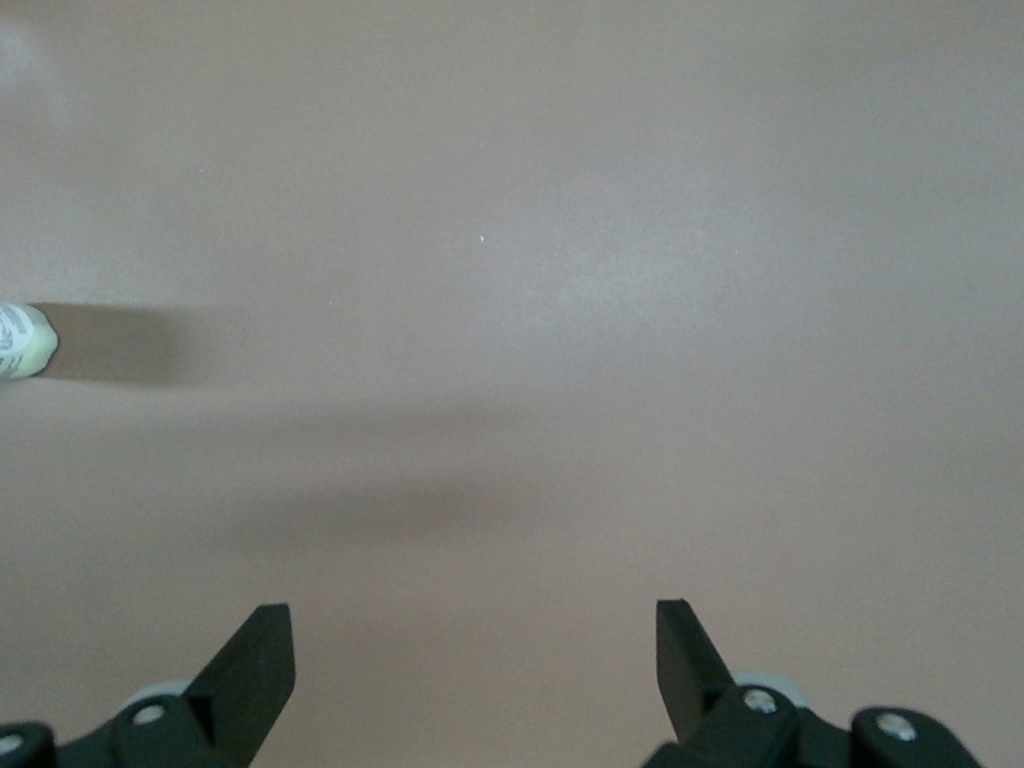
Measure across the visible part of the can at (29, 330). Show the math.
Physical size ≈ 6.8 cm
Opposite edges: (29, 306), (29, 376)
Size in pixels = 376 - 306 = 70 px
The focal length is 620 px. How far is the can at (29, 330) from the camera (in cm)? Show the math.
Depth = focal length * physical size / size in pixels = 620 * 6.8 / 70 = 60.2 cm
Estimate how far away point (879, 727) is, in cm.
9.5
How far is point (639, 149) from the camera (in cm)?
59.1
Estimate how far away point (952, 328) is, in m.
0.605
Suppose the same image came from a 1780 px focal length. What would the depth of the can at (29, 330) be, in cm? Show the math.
Depth = focal length * physical size / size in pixels = 1780 * 6.8 / 70 = 172.9 cm
